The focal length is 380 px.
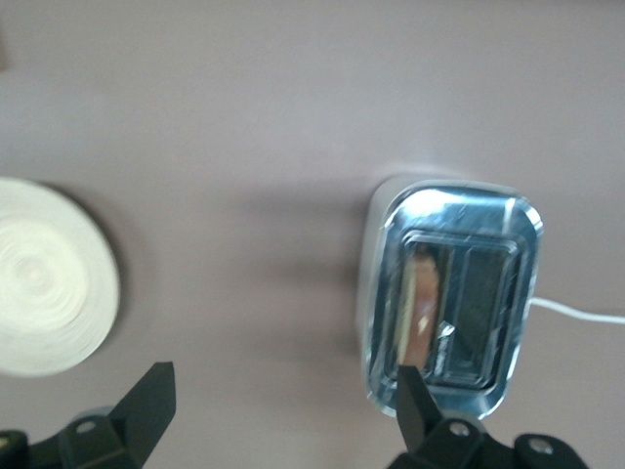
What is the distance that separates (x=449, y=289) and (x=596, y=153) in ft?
1.08

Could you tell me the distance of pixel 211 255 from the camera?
57.0cm

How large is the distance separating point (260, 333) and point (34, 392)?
1.351 feet

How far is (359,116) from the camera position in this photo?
1.696ft

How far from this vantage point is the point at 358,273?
558 mm

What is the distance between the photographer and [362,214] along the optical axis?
543 mm

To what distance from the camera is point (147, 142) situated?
0.54 metres

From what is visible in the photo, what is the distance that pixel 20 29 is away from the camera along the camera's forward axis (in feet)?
1.71

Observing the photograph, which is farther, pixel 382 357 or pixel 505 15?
pixel 505 15

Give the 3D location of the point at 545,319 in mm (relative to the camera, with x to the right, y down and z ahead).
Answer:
(342, 125, 556)

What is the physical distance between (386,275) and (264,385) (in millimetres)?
345

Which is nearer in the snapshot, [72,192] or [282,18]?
[282,18]

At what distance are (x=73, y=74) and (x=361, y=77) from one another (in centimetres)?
40.6

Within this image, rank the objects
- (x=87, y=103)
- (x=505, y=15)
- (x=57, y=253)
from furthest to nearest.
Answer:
(x=57, y=253) → (x=87, y=103) → (x=505, y=15)

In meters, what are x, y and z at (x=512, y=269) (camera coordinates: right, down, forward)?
(0.189, 0.032, 0.361)

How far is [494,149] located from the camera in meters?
0.51

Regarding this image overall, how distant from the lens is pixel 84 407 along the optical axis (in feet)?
2.09

